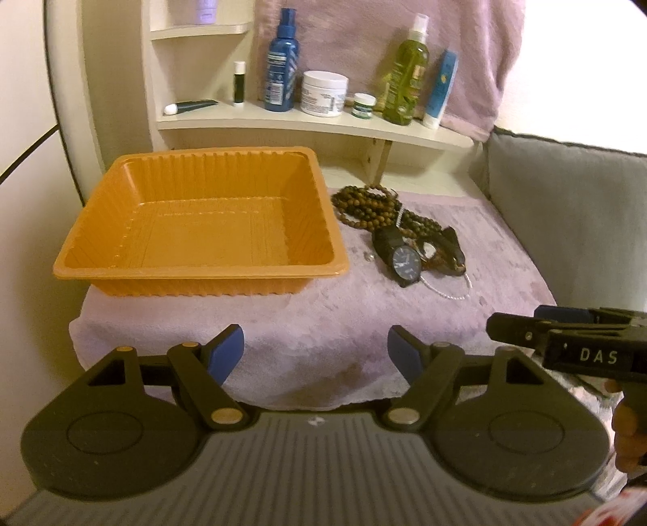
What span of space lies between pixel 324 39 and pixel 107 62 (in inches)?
13.87

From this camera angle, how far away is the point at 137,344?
0.803 feet

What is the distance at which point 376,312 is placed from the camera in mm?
296

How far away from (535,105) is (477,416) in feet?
2.293

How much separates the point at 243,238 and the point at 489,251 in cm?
34.4

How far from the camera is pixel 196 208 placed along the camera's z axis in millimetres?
369

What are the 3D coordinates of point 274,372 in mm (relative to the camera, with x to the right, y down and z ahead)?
(-39, 109, 269)

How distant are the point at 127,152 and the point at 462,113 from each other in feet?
2.006

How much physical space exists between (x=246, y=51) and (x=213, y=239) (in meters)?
0.290

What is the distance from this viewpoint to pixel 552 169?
0.354 metres

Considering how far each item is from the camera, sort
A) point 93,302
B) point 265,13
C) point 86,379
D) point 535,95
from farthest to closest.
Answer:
point 535,95, point 265,13, point 93,302, point 86,379

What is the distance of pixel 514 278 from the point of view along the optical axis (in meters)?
0.363

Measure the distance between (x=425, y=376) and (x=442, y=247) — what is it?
1.008 feet

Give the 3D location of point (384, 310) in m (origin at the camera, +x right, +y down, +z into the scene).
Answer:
(0.069, 0.054, 0.300)

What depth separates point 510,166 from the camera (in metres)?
0.431

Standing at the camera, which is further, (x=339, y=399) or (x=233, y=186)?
(x=233, y=186)

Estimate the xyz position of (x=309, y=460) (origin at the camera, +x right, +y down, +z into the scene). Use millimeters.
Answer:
(-1, 37, 46)

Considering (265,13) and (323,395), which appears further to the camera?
(265,13)

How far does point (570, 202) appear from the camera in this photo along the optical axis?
1.070 ft

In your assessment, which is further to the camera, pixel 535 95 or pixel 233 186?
pixel 535 95

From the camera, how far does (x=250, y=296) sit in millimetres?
288

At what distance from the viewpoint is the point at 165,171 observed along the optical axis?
1.140 ft

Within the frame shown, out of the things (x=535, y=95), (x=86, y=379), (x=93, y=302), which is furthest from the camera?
(x=535, y=95)
